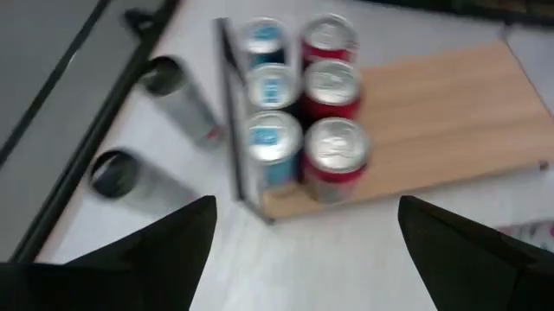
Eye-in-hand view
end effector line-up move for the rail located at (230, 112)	Left 5cm, then up 1cm
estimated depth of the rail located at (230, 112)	25cm
